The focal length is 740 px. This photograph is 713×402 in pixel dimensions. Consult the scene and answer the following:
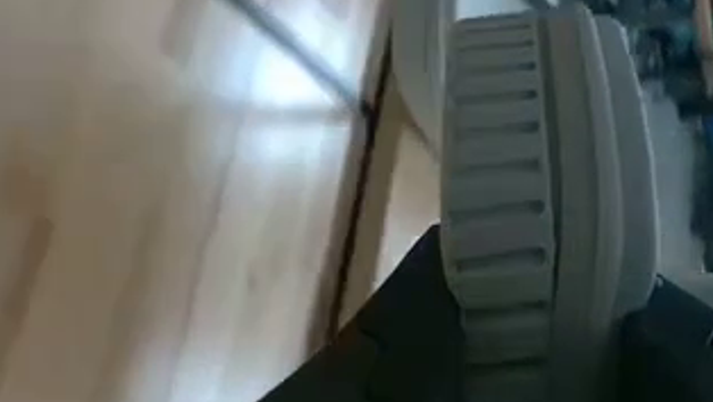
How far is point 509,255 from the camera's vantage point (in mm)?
81

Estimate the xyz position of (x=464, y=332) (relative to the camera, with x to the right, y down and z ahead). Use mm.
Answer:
(11, 14, 77)

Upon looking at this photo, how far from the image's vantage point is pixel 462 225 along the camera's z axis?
83 millimetres

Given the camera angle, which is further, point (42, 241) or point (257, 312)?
point (257, 312)

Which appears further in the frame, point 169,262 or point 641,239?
point 169,262

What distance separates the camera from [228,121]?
438 millimetres

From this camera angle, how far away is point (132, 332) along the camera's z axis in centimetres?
38.7

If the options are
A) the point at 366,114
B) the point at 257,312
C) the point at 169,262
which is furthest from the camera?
the point at 366,114

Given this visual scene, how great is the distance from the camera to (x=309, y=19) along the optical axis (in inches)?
19.75

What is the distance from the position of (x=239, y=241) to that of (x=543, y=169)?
1.242 ft

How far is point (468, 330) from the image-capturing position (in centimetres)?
8.2

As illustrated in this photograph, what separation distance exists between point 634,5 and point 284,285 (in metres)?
3.187

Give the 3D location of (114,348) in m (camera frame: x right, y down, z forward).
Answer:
(-0.112, 0.069, 0.378)

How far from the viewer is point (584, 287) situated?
78mm

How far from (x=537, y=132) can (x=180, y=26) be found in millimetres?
347

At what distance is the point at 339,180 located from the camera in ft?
1.770

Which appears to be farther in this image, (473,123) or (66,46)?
(66,46)

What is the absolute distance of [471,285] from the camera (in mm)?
81

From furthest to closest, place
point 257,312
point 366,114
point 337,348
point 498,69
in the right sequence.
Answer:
point 366,114 > point 257,312 > point 498,69 > point 337,348

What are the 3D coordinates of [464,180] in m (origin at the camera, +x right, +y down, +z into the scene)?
(0.013, -0.002, 0.085)

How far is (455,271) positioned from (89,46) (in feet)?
1.029
